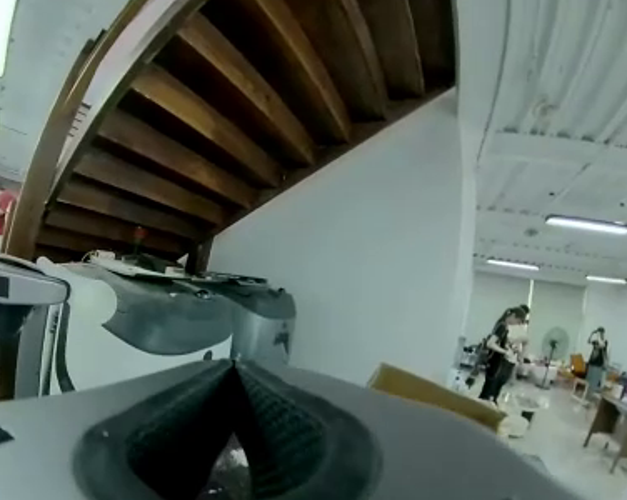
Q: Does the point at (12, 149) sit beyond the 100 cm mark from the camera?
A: yep
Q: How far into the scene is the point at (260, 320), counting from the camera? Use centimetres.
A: 115.2
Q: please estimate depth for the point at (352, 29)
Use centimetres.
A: 89.2
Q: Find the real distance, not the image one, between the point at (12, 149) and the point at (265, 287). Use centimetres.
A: 534.1
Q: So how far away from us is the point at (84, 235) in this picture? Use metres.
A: 1.260
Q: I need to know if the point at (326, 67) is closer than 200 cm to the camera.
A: yep
